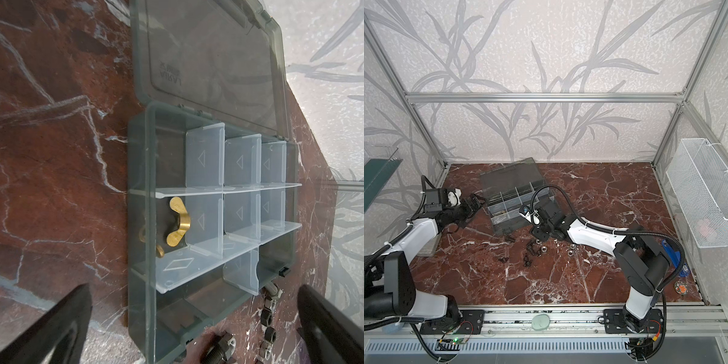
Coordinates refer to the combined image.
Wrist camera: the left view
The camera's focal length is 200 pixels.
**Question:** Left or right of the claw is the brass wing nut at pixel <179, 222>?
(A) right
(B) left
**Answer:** B

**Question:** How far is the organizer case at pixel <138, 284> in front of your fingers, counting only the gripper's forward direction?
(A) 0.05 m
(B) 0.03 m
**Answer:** A

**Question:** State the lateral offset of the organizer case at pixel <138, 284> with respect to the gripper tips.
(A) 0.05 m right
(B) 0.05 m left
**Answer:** B

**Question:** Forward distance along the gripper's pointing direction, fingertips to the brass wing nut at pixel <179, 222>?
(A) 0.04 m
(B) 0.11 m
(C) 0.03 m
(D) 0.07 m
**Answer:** B

